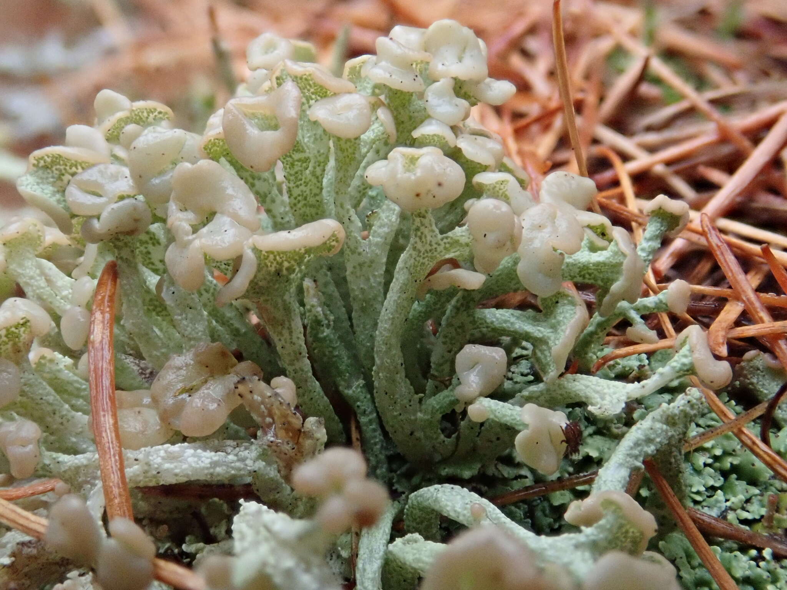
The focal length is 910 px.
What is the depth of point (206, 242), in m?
0.038
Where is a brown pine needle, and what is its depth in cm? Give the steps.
Location: (106, 395)
Endpoints: (104, 267), (113, 517)
Apparent span = √((113 − 104)² + (517 − 267)²) = 250 px
Actual span ≈ 1.1 cm
Depth = focal length × actual span ÷ apparent span = 910 × 1.1 ÷ 250 = 4.0 cm
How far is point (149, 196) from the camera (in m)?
0.042
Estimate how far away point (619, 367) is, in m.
0.049
